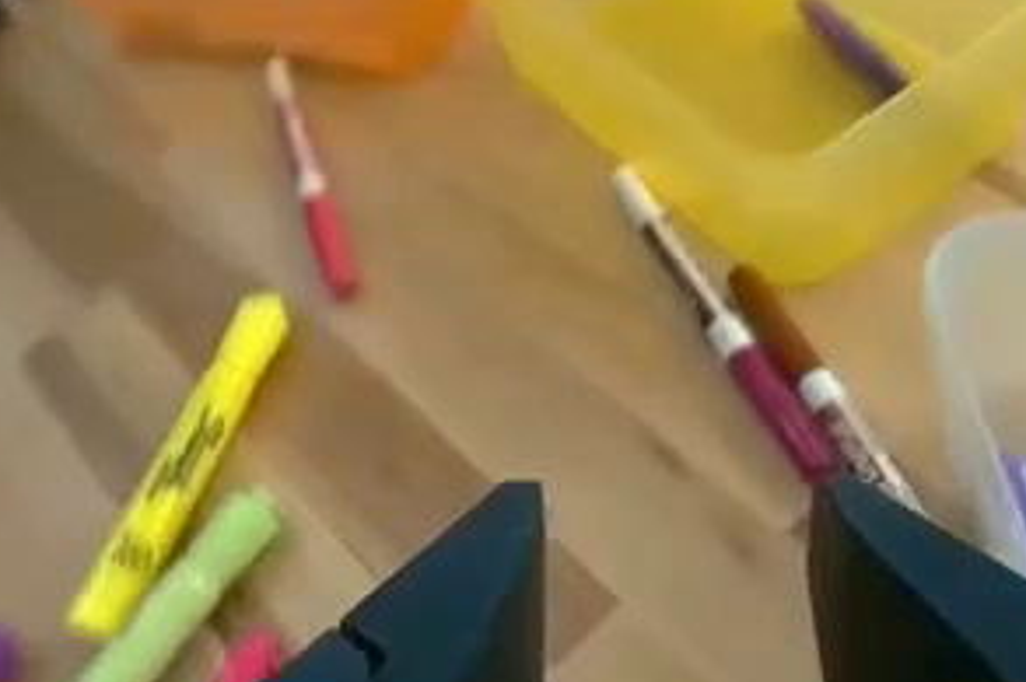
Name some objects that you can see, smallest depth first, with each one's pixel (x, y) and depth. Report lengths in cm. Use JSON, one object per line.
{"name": "pink marker", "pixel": [803, 442], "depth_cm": 31.4}
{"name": "yellow highlighter", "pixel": [152, 522], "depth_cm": 33.3}
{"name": "brown marker", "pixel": [758, 302], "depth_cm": 34.2}
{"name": "red marker", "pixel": [327, 232], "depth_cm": 39.9}

